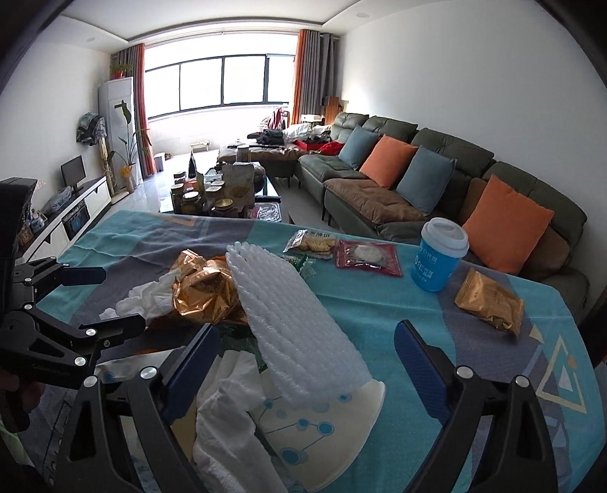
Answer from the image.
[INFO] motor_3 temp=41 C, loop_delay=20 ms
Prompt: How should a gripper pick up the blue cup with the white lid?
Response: Grip its sides gently and keep it upright.

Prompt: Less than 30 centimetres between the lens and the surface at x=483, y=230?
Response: no

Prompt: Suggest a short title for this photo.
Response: Cluttered Table in a Living Room

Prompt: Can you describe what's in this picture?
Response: Black gripper arms reach over a cloth-covered table holding wrappers, packets, crumpled tissue and a lidded cup, with a living room behind it.

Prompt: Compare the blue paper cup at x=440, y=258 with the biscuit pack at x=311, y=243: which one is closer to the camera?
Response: the blue paper cup

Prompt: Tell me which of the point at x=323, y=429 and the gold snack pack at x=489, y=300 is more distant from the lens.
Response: the gold snack pack

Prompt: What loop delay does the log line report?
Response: 20 ms

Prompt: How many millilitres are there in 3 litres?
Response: 3000 millilitres

